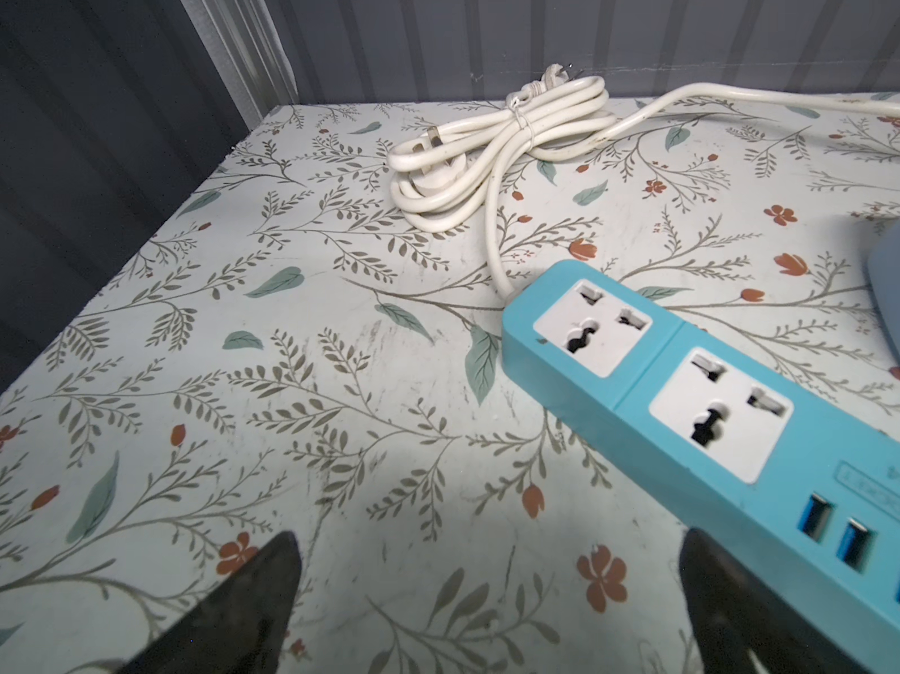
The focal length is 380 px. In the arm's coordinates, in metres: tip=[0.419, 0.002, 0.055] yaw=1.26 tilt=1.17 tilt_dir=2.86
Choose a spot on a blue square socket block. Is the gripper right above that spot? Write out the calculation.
Blue square socket block: pixel (894, 554)
Spot straight below the gripper: (496, 586)
Gap right in the picture ≈ 0.103 m
Gap up in the picture ≈ 0.000 m
Picture right, in the arm's axes = (cos(yaw), sin(yaw)) = (cos(1.26), sin(1.26)) = (0.306, 0.952)
Picture up, in the arm's axes = (-sin(yaw), cos(yaw)) = (-0.952, 0.306)
Move = gap right · picture right + gap up · picture up = 0.103 · (0.306, 0.952) + 0.000 · (-0.952, 0.306) = (0.032, 0.098) m
Target = tip + move = (0.419, 0.002) + (0.032, 0.098) = (0.451, 0.100) m
Distance to move = √(0.032² + 0.098²) = 0.103 m
Lined up (within 0.02 m)? 0.103 ≥ 0.02, so no
